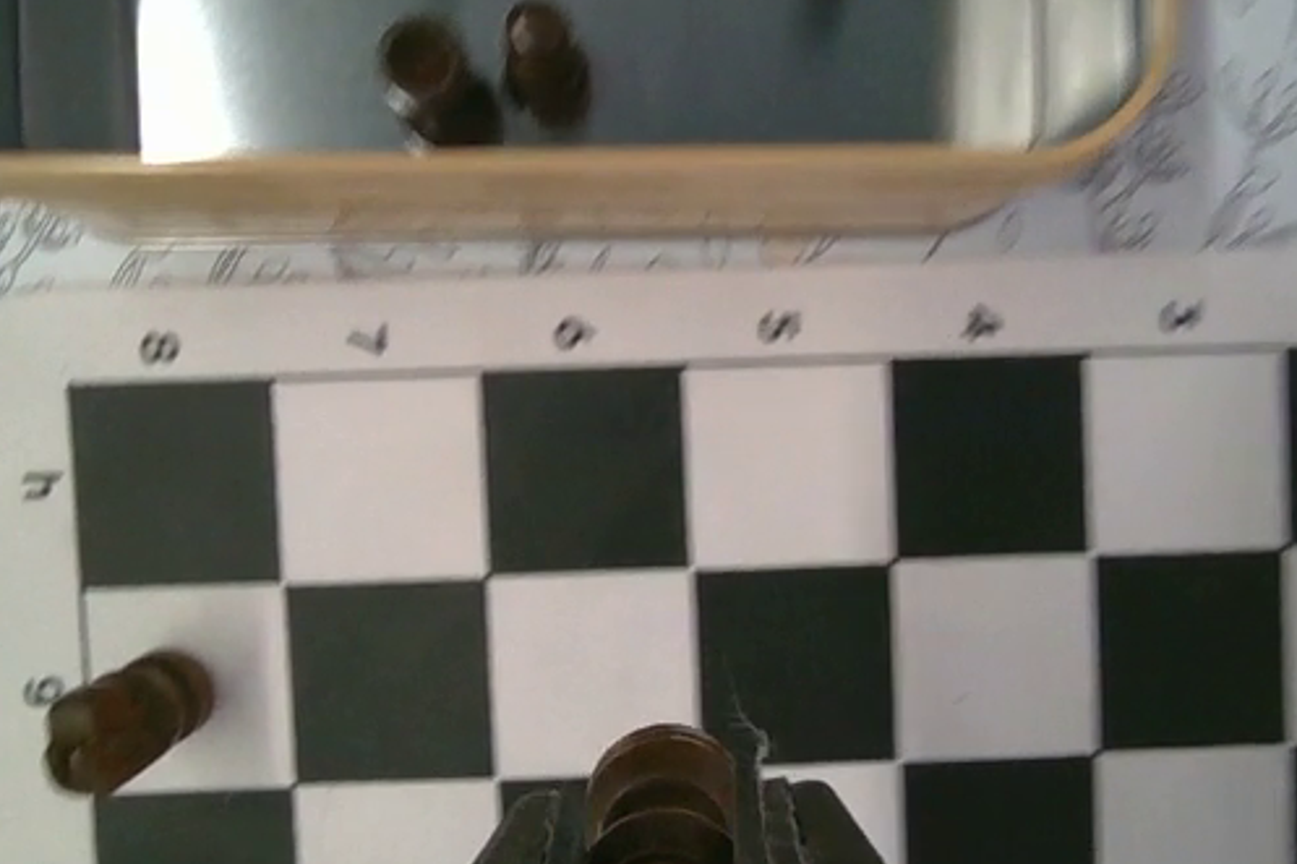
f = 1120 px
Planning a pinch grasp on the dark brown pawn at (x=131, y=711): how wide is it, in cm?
1.6
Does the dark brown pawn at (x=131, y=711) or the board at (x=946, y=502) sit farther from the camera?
board
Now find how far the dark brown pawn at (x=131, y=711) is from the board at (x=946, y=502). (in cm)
14.3
